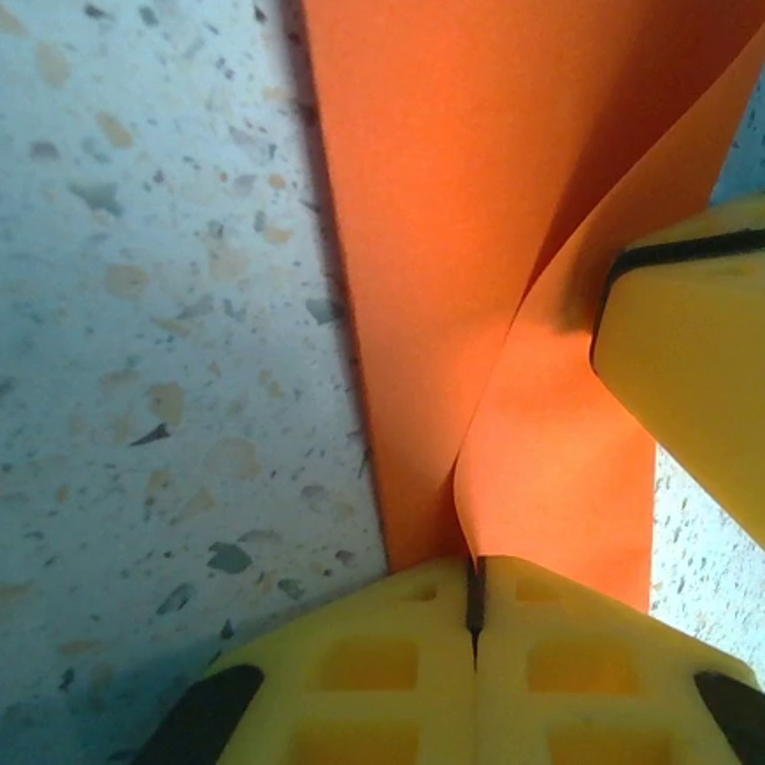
The approach depth from the fingertips to the orange paper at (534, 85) is about 19 mm.
The tool-frame vertical offset from the gripper line to the orange paper comes out to 63 mm up.
Taken left-right from the claw, the orange paper is located 6 mm to the right.
